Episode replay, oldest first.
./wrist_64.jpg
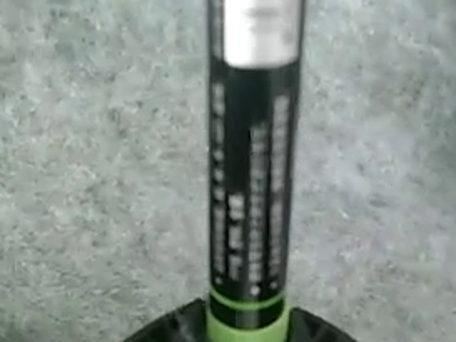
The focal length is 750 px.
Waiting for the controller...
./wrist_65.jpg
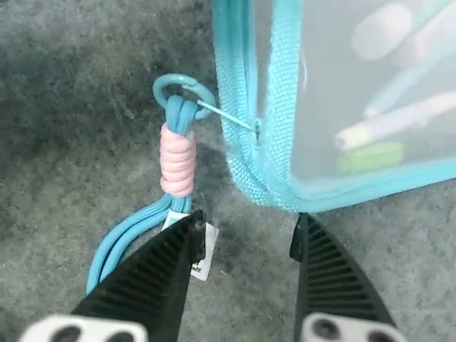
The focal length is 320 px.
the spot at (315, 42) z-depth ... 0.19 metres.
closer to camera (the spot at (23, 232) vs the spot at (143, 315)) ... The spot at (143, 315).
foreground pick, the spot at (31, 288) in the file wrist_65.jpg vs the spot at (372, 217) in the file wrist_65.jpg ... The spot at (31, 288) in the file wrist_65.jpg.
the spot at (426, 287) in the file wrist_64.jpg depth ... 0.21 metres.
